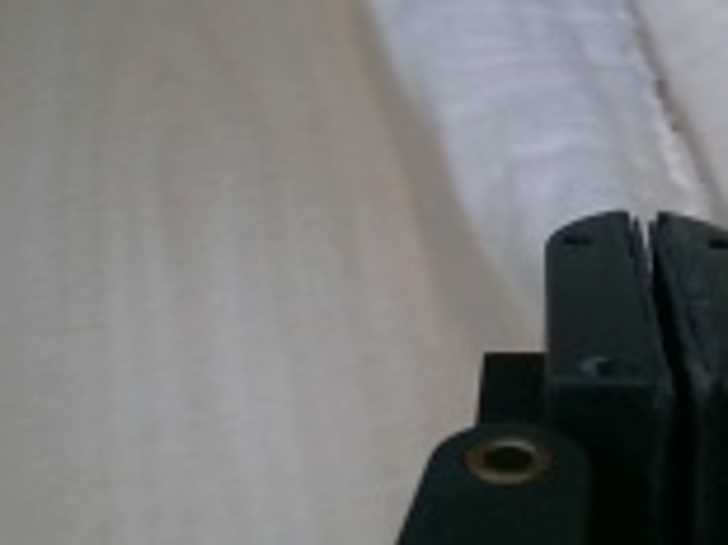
depth from camera for the spot at column 645, row 152 Answer: 5.7 inches
Could you estimate how much farther the spot at column 68, row 105 is from the camera than the spot at column 326, row 500? Answer: 2.1 inches
What depth would a depth sensor at the camera report for the spot at column 349, row 209? Answer: 6.5 inches
From where this photo was taken, how far away is the spot at column 110, row 467? Answer: 6.1 inches
